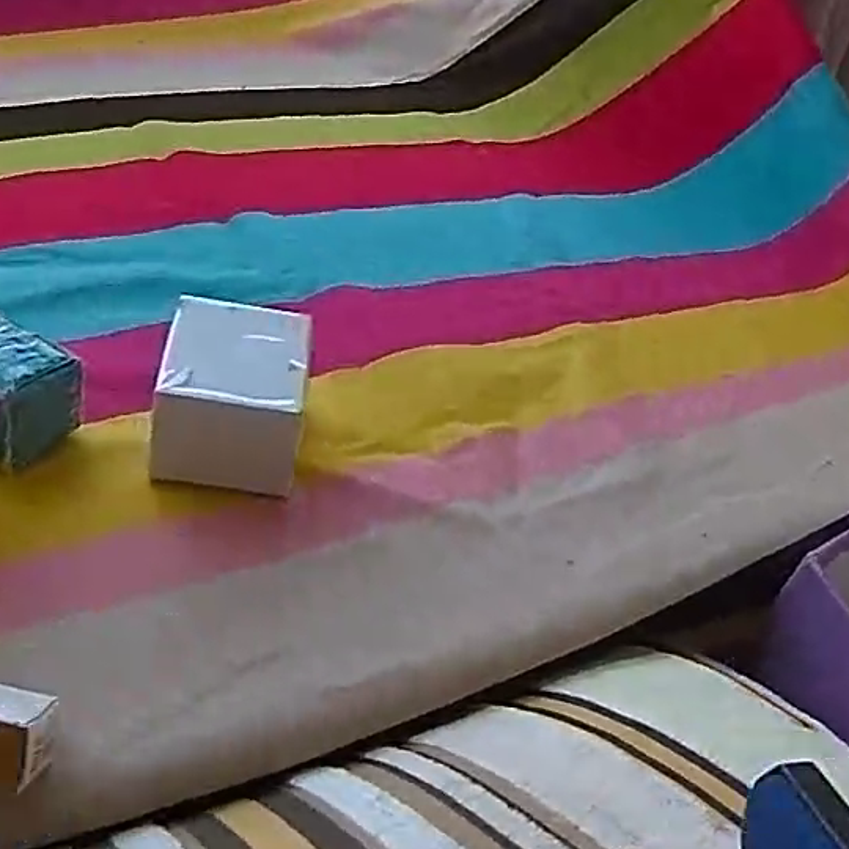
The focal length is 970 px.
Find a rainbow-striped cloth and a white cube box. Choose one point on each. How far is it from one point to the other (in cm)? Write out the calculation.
Rainbow-striped cloth: at (635, 318), depth ≈ 39.5 cm
White cube box: at (233, 368), depth ≈ 25.7 cm
Offset across the image ≈ 15.7 cm
Depth offset = 39.5 - 25.7 = 13.8 cm
Total distance = √(offset across the image² + depth offset²) = √(15.7² + 13.8²) = 20.9 cm
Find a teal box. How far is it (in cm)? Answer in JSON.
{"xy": [7, 389], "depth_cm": 24.1}
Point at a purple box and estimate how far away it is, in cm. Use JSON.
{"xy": [845, 637], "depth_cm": 27.4}
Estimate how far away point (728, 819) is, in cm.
18.2
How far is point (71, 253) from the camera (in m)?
0.347
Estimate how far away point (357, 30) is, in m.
0.592
